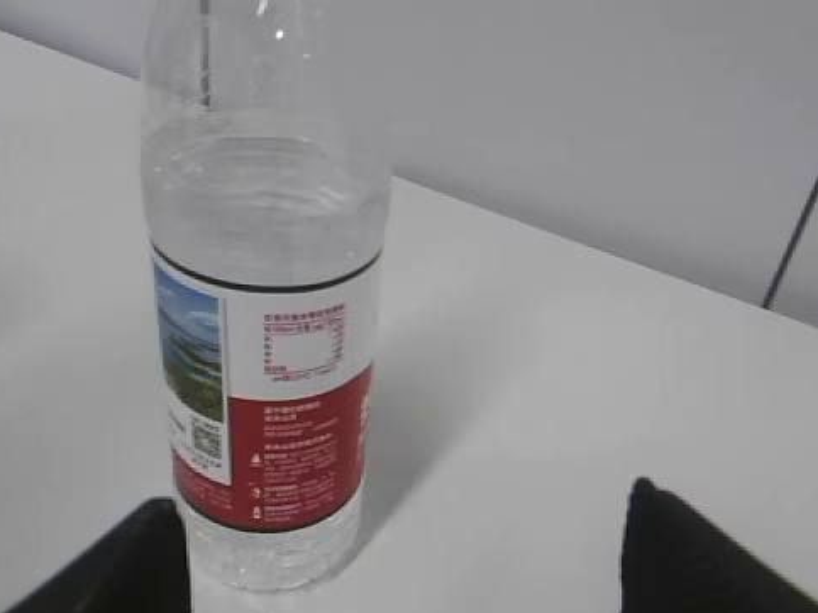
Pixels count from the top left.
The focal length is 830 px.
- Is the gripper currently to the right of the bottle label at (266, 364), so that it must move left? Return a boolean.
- True
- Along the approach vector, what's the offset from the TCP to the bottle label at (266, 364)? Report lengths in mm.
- Roughly 102 mm ahead of the tips.
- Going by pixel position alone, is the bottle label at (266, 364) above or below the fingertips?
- The bottle label at (266, 364) appears above the fingertips in the image.
